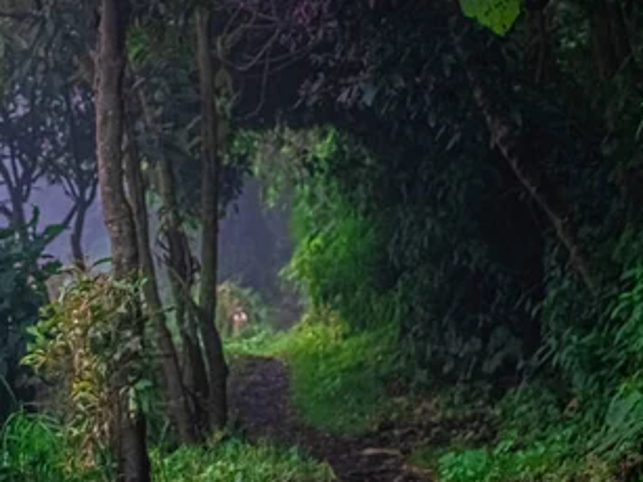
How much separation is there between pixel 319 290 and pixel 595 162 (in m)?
6.72

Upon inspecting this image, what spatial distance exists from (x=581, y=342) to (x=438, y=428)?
244 centimetres

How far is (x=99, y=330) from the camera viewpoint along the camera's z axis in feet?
19.2

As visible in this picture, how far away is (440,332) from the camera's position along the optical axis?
36.4 ft

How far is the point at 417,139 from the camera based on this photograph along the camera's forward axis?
10428mm

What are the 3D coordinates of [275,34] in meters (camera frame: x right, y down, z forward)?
(-0.36, -1.61, 10.03)

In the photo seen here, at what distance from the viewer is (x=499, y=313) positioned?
33.9ft

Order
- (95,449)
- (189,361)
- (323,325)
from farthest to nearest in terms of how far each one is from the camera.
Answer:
1. (323,325)
2. (189,361)
3. (95,449)

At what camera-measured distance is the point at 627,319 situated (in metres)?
6.99

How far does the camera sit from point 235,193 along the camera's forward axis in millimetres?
14572

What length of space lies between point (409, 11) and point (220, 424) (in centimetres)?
325

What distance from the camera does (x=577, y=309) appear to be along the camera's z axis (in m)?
8.30

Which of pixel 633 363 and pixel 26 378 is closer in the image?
pixel 633 363

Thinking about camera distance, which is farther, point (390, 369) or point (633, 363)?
point (390, 369)

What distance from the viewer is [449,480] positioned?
7511 millimetres

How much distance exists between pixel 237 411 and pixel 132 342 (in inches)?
247

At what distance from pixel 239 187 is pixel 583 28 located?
5.89 metres

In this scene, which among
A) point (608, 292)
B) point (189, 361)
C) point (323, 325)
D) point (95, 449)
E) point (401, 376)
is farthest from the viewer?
point (323, 325)

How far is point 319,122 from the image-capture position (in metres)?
11.7

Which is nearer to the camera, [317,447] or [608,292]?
[608,292]

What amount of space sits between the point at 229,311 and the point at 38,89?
552 centimetres

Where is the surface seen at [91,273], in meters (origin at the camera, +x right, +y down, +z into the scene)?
(-1.09, 0.15, 6.07)

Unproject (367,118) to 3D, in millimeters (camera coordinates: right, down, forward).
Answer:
(401, -1060, 11062)
